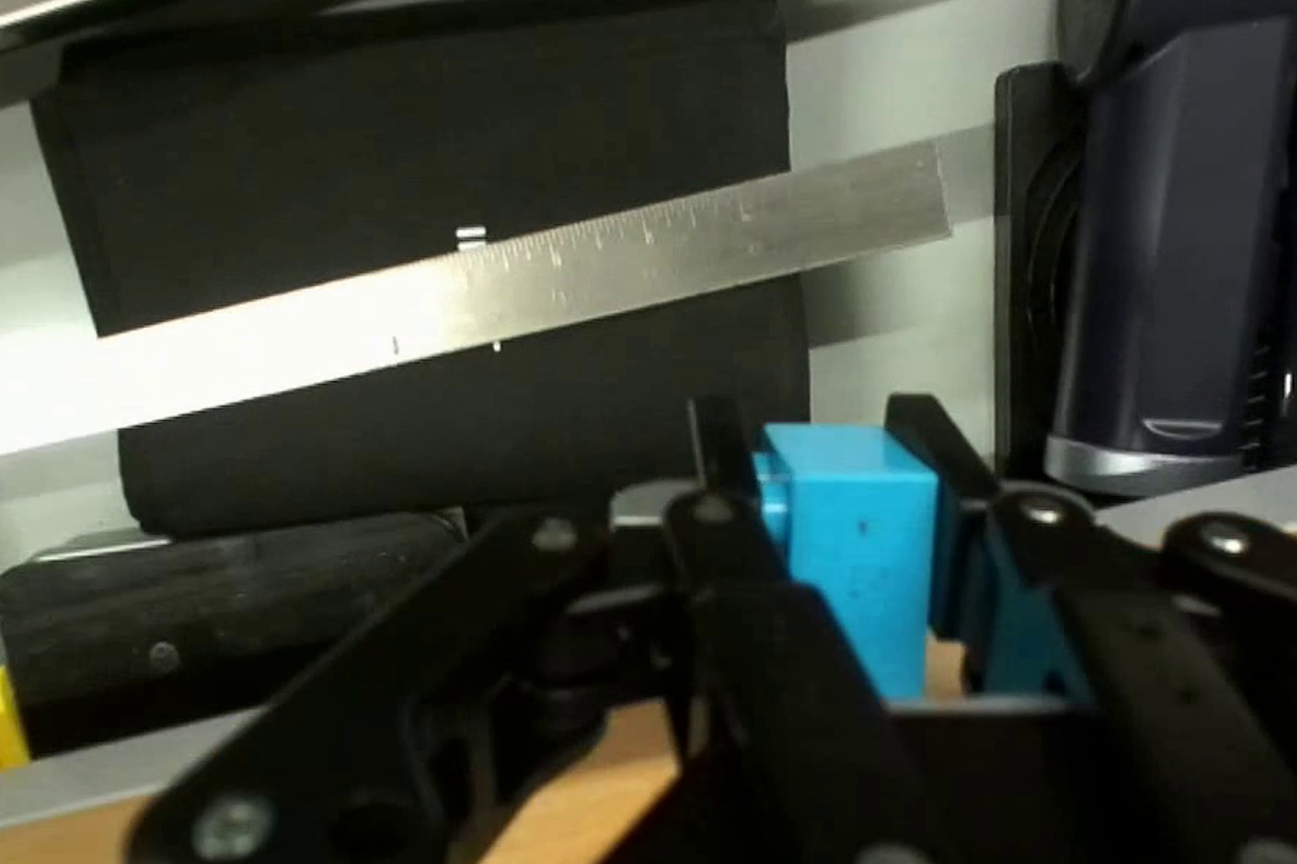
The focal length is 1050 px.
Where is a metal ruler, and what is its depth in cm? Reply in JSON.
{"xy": [424, 312], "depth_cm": 29.6}
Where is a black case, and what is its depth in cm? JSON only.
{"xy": [424, 122], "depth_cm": 29.3}
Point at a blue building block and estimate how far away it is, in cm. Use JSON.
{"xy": [864, 561], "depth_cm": 14.1}
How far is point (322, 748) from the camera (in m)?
0.086
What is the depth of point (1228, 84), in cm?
24.3
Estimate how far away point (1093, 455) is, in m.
0.267
